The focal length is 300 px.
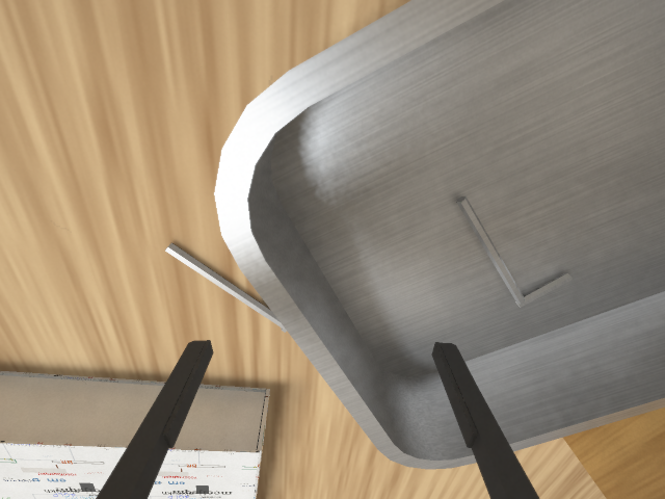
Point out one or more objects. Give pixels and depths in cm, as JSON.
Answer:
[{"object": "tray", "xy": [404, 243], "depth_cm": 12.4}, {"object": "hex key", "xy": [222, 283], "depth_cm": 12.7}]

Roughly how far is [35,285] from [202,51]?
0.121m

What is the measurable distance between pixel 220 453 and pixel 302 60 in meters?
0.165

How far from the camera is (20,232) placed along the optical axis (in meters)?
0.115

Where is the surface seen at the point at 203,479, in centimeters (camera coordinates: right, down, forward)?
(-6.4, 11.4, 14.6)

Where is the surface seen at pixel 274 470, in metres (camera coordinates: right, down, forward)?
(-0.041, 0.156, 0.209)

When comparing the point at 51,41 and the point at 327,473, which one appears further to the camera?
the point at 327,473

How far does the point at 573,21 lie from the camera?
9.0 centimetres

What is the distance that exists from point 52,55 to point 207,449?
0.521ft

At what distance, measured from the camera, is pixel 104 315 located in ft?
0.448

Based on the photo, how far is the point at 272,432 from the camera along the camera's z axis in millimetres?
188

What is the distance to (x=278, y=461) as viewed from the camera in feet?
0.668

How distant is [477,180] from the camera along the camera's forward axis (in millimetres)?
113

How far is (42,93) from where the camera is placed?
0.308 ft

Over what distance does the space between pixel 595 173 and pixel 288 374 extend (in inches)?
6.56

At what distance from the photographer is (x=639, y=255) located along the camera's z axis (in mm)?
134

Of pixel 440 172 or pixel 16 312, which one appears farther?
pixel 16 312

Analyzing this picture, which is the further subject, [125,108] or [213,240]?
[213,240]
